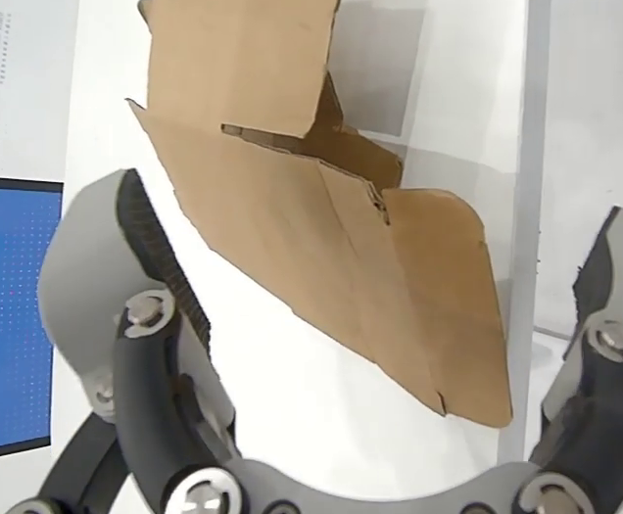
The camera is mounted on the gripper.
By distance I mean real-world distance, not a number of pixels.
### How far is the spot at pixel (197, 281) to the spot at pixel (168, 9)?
15.5 cm

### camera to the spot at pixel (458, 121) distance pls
13.6 cm

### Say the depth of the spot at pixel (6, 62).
255.5 cm

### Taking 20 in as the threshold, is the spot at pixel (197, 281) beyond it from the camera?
No

